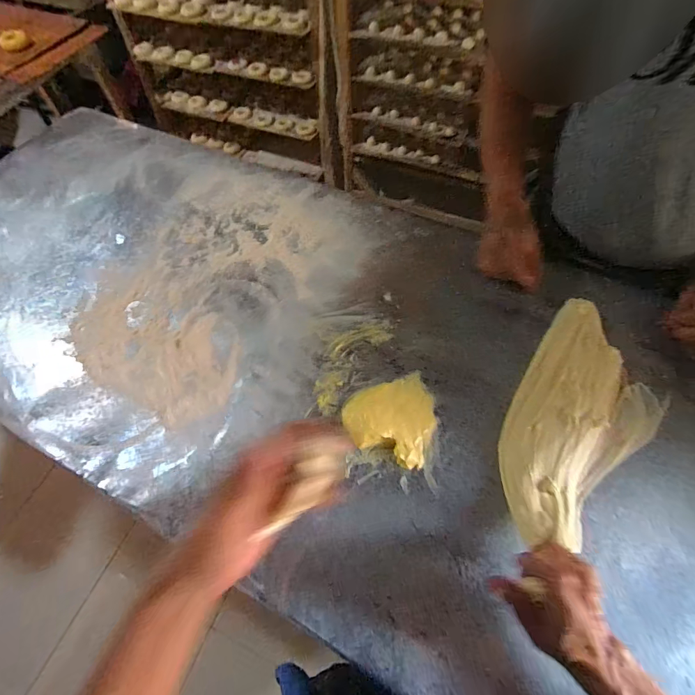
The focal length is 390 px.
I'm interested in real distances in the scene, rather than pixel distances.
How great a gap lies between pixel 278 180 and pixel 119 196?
0.320 metres

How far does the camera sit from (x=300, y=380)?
21.71 inches

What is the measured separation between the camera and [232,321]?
2.019ft

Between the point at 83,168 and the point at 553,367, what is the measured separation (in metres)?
0.976

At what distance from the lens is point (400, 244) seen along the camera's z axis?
2.214ft

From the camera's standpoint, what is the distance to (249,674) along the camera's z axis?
0.559 m

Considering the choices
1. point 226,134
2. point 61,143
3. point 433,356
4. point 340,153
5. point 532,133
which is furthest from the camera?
point 226,134

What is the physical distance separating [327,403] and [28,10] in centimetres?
243.2

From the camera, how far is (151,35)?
5.466ft

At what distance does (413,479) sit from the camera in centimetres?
48.4

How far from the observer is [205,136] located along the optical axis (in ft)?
6.601

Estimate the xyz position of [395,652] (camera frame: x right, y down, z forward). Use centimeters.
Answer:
(5.0, 31.9, 40.8)

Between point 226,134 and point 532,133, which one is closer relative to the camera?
point 532,133

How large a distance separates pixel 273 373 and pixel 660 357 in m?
0.588

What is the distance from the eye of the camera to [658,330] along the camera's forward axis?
1.973ft

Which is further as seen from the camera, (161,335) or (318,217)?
(318,217)

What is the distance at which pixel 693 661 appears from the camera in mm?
394

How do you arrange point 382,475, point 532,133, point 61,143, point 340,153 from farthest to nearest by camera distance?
1. point 340,153
2. point 61,143
3. point 532,133
4. point 382,475

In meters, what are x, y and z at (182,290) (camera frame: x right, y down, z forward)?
(-0.279, -0.096, 0.655)

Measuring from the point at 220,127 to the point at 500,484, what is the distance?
7.095 feet

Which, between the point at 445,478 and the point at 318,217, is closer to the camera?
the point at 445,478

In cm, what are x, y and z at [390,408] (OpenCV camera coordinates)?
(5.7, 8.3, 52.4)

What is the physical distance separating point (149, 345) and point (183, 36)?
179.3 cm
